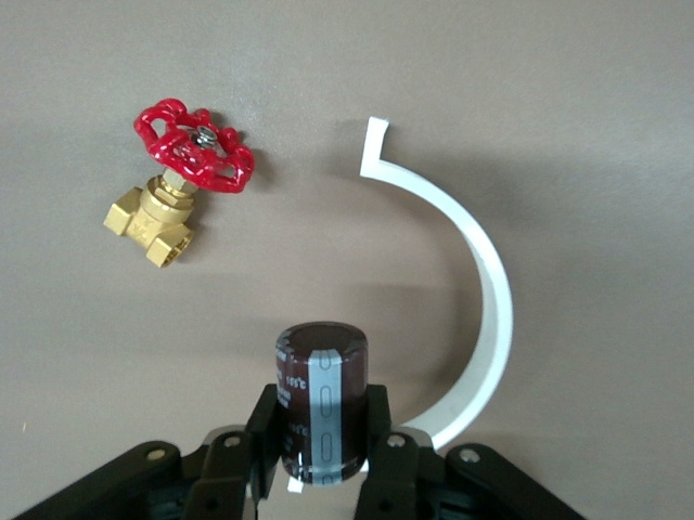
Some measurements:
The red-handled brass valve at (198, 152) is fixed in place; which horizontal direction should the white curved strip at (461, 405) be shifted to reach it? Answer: left
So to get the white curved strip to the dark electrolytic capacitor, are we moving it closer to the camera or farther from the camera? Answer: closer
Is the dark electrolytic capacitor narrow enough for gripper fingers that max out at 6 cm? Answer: Yes
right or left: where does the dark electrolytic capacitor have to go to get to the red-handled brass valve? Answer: left
